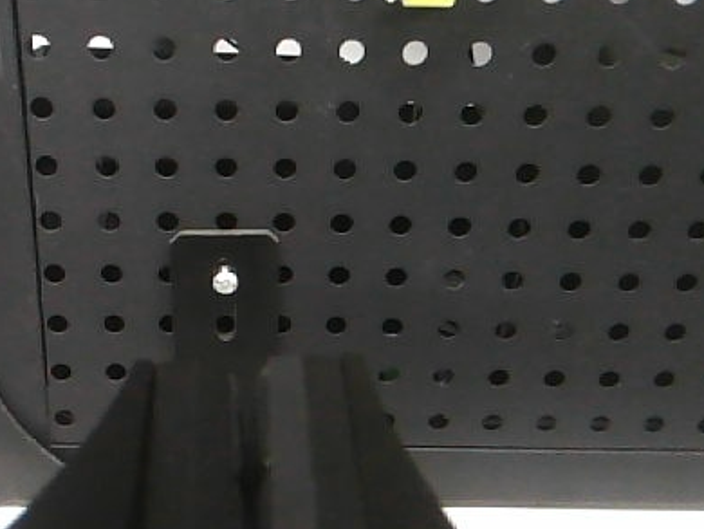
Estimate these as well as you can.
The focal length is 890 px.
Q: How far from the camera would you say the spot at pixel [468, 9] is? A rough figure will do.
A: 0.22 meters
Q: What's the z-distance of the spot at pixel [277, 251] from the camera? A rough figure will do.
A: 0.24 meters
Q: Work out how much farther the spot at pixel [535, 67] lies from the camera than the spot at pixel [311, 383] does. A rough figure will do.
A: 0.13 meters
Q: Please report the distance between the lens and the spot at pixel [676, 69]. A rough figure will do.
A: 0.23 meters
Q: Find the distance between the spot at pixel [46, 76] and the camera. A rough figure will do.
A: 0.22 meters
